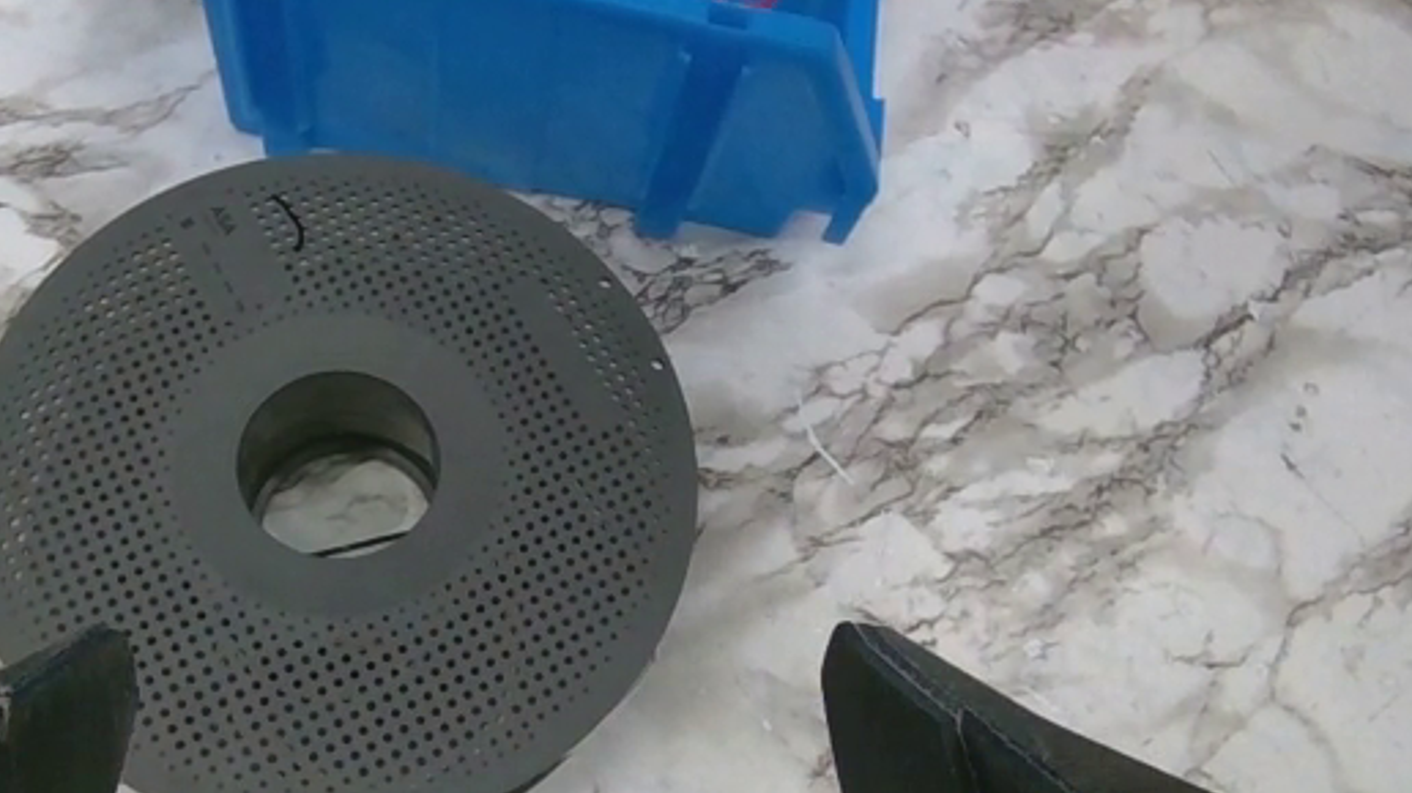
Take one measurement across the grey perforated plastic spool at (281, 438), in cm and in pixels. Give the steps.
Actual span ≈ 19.7 cm
Edges: (88, 241), (576, 739)
Span in pixels = √((576 − 88)² + (739 − 241)²) = 697 px
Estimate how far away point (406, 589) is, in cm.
31.4
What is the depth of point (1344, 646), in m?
0.414
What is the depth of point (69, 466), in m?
0.315
